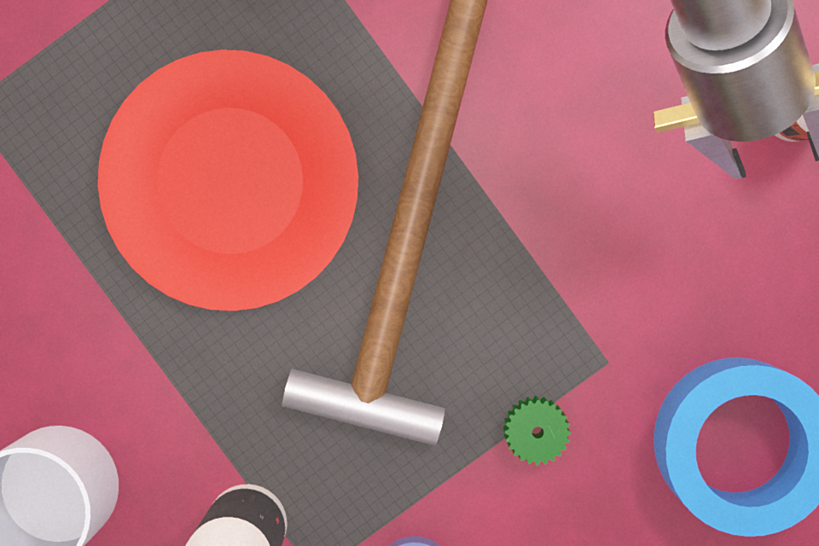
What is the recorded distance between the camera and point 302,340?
1.000 metres

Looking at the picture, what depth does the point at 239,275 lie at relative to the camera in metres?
0.987

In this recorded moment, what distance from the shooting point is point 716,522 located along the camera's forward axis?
3.145ft

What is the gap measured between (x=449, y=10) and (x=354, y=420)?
288mm

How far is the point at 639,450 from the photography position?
1.005 m

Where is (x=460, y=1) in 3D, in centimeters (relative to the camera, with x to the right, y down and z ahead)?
(3.4, -18.4, 96.4)

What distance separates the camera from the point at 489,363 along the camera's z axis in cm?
100.1

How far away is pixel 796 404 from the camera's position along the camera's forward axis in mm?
955

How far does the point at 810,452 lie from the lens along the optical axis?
3.137 ft

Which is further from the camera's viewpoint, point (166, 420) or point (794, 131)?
point (166, 420)

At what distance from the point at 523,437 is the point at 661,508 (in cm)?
11.5

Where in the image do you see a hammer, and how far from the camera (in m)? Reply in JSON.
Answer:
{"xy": [402, 257], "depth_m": 0.972}

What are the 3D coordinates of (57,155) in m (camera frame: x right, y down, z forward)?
(-0.246, -0.082, 0.994)

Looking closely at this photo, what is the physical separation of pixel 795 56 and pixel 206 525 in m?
0.453

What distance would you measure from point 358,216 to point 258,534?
9.29 inches

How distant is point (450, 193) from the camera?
99.5 cm
